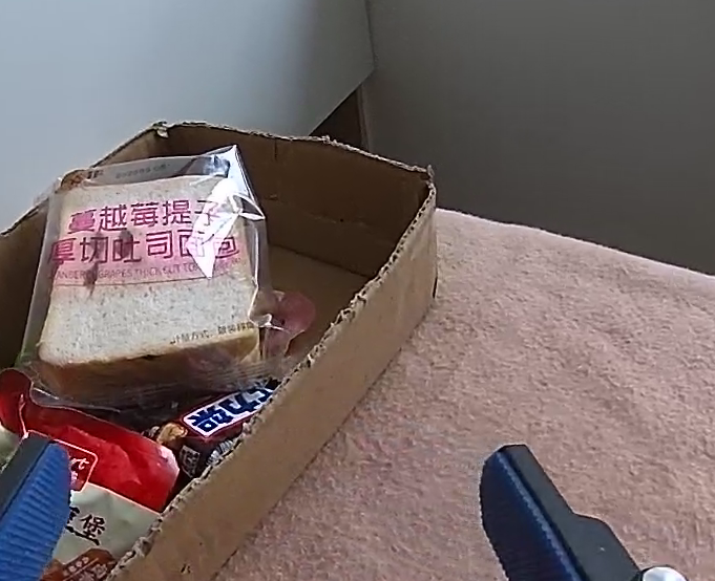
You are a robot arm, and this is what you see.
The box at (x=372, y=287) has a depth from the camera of 0.212 metres.
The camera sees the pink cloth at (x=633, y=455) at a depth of 0.223 metres.
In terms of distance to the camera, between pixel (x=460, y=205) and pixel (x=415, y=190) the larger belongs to pixel (x=460, y=205).
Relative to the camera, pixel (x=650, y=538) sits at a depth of 0.198 metres.
